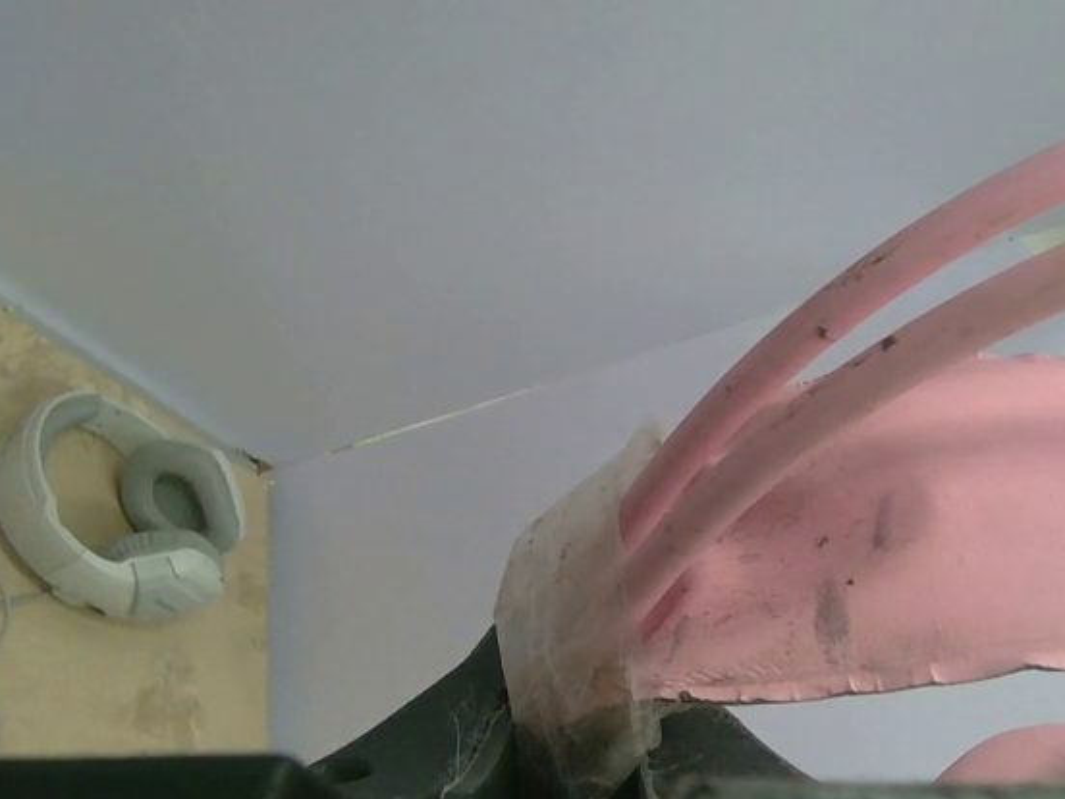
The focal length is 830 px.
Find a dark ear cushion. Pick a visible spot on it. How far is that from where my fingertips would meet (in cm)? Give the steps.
Where the fingertips would meet: at (586, 611), depth ≈ 14.8 cm
Dark ear cushion: at (176, 493), depth ≈ 73.9 cm
Ahead = object depth − fingertip depth = 73.9 − 14.8 = 59.1 cm
Right of the fingertips ≈ -39.9 cm
Down from the fingertips ≈ -0.5 cm
Total distance = √(ahead² + right² + down²) = √(59.1² + (-39.9)² + (-0.5)²) = 71.3 cm
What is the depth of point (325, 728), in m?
0.865
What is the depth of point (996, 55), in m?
0.688
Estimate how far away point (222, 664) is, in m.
0.814
